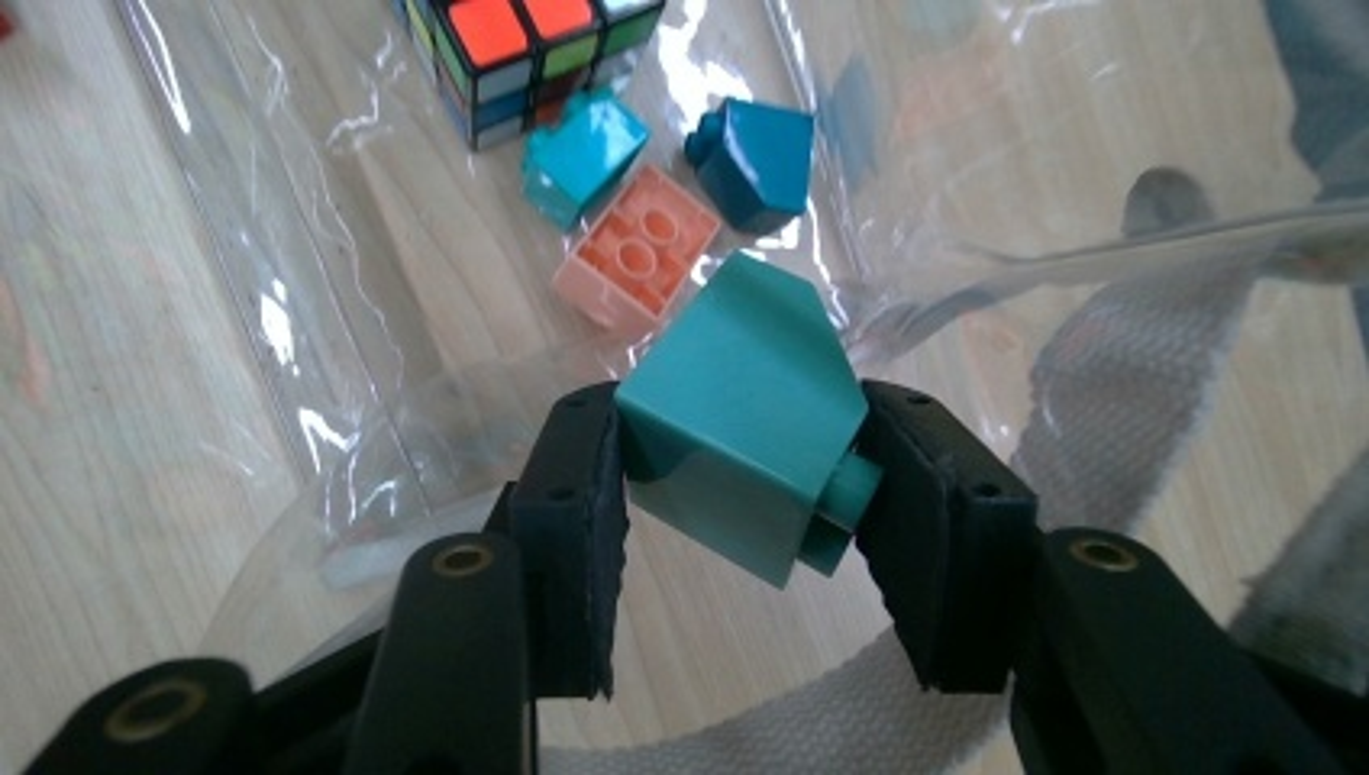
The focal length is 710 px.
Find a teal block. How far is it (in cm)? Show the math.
Position in the image: (582, 153)
Edges: (553, 128), (612, 188)
Apparent size = sqrt((612 - 553)**2 + (188 - 128)**2) = 84 px
Actual size ~ 2.3 cm
Distance from the camera = focal length * actual size / apparent size = 710 * 2.3 / 84 = 19.4 cm
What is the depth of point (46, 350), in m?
0.190
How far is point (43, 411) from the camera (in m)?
0.190
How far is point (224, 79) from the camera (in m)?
0.201
